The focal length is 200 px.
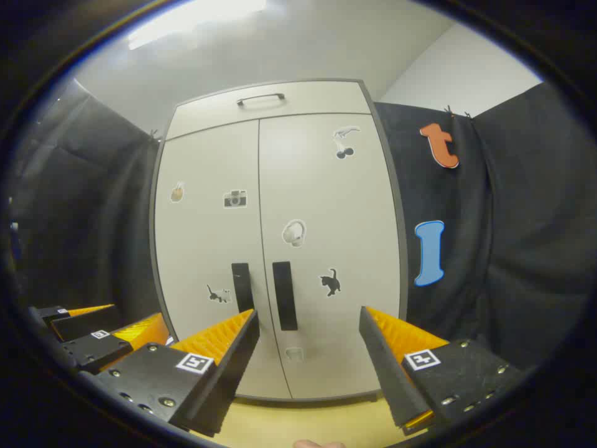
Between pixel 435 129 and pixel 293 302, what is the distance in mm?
1008

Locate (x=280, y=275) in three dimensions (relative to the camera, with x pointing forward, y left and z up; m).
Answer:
(0.312, 0.030, -0.094)

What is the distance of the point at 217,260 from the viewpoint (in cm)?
34.3

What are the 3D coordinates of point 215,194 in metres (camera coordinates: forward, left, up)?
(0.356, 0.160, 0.065)

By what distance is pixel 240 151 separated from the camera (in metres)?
0.366

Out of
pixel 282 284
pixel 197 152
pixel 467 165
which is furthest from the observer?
pixel 467 165

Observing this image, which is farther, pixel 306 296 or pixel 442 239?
pixel 442 239

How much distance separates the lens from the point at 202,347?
0.086 meters

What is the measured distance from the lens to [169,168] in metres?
0.365

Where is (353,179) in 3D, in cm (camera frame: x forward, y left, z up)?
(35.1, -10.2, 9.4)

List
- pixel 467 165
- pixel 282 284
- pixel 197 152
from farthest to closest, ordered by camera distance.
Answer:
pixel 467 165, pixel 197 152, pixel 282 284

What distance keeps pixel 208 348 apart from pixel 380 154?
423 millimetres

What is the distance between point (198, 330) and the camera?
33.0 cm

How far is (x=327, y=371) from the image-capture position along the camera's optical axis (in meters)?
0.323

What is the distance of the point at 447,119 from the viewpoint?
0.673 m

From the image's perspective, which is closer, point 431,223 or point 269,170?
point 269,170

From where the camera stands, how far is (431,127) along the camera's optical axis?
2.244 feet

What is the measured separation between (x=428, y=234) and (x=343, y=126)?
1.976ft

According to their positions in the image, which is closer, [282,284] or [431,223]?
[282,284]

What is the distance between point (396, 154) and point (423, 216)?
1.023ft

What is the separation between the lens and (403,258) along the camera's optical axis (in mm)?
330

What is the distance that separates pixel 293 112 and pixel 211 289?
45.1cm

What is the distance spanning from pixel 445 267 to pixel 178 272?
0.938 metres
